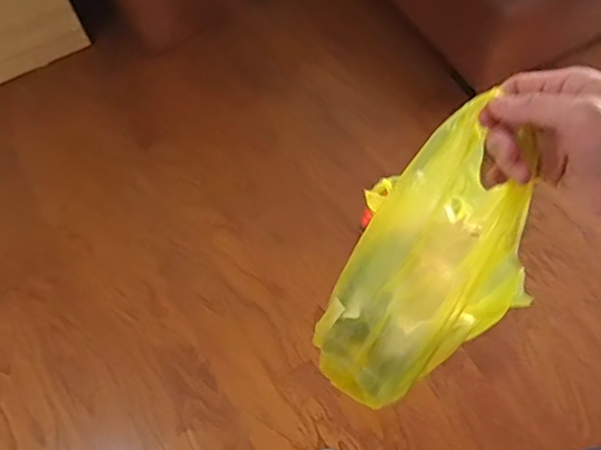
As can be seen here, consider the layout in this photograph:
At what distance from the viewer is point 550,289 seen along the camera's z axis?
1528 mm

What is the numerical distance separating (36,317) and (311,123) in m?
1.079

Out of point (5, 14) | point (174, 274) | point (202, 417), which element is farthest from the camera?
point (5, 14)

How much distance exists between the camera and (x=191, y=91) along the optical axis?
1.898m

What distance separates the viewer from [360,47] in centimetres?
191.2

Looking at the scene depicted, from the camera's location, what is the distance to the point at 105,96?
6.204 feet

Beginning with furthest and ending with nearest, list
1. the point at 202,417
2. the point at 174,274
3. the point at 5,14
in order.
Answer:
the point at 5,14, the point at 174,274, the point at 202,417

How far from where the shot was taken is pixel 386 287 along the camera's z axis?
0.523 meters

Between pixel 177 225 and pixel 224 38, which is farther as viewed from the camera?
pixel 224 38

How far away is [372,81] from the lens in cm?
189.2

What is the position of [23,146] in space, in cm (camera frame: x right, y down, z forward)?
(-89.9, -24.7, 179.9)

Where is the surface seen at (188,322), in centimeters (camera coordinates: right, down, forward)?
(-32.4, 28.4, 152.7)

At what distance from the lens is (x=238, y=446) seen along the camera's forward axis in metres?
1.362

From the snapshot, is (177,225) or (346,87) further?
(346,87)

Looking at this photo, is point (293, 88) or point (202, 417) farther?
point (293, 88)

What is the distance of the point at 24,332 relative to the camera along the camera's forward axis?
1.545 meters

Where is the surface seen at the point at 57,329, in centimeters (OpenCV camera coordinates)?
(-70.4, 30.6, 153.7)

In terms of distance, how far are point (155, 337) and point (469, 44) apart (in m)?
1.364

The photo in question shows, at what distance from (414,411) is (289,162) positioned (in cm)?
85.9

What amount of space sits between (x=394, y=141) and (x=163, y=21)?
86.1 centimetres

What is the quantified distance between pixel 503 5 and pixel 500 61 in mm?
197

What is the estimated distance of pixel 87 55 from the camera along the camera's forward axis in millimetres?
1946

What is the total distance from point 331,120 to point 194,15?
0.561 m
